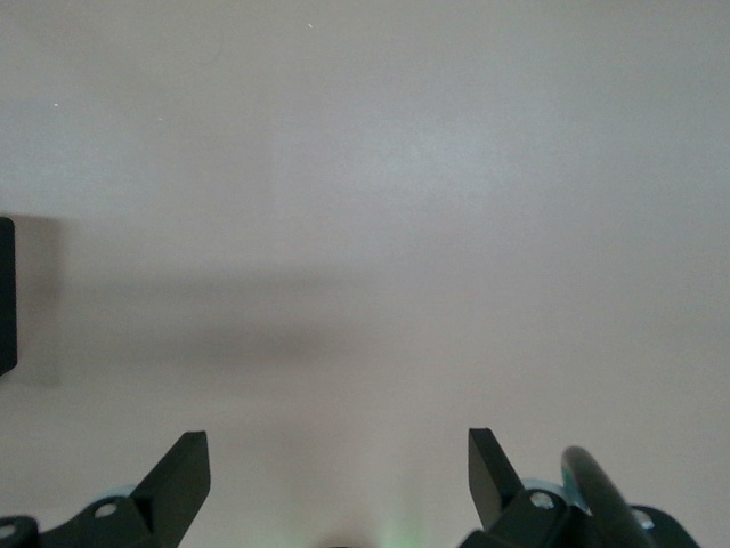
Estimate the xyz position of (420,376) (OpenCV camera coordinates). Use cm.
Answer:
(7.8, 14.9, 65.8)

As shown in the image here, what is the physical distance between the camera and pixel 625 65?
1.966ft

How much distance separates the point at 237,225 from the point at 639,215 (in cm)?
57.4

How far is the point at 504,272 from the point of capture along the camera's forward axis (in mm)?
638

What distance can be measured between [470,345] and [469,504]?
26.0 cm

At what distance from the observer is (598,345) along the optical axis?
25.84 inches

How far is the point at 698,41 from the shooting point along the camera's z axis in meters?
0.596

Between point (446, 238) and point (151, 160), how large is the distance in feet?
1.396

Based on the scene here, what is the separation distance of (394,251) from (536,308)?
22.7cm

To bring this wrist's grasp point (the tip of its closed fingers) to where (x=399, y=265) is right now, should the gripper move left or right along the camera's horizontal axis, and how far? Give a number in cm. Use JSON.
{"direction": "right", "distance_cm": 5.6}

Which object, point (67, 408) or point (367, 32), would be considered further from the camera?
point (67, 408)

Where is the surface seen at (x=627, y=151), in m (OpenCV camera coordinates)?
(0.366, -0.175, 0.616)

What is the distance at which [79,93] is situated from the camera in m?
0.592

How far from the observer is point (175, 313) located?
25.09 inches

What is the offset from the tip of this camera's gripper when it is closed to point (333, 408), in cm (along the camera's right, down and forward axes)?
(-4.1, 13.9, 49.8)

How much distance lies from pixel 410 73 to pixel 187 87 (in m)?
0.302

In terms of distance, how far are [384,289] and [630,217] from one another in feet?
1.206

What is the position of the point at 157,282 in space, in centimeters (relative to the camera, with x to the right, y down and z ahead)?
(-30.1, 1.0, 63.1)

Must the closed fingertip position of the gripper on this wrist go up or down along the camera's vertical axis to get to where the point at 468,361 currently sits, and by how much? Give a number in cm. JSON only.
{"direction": "down", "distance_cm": 6.7}

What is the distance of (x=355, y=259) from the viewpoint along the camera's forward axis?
0.631 metres

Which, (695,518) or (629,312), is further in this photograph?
(695,518)

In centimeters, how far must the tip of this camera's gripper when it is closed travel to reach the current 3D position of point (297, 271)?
48.1

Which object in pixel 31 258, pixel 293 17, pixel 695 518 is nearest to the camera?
pixel 293 17

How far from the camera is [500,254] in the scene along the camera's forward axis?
2.081ft

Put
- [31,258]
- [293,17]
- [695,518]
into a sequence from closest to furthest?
[293,17]
[31,258]
[695,518]

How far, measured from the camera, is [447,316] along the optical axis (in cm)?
64.6

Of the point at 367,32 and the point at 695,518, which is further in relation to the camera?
the point at 695,518
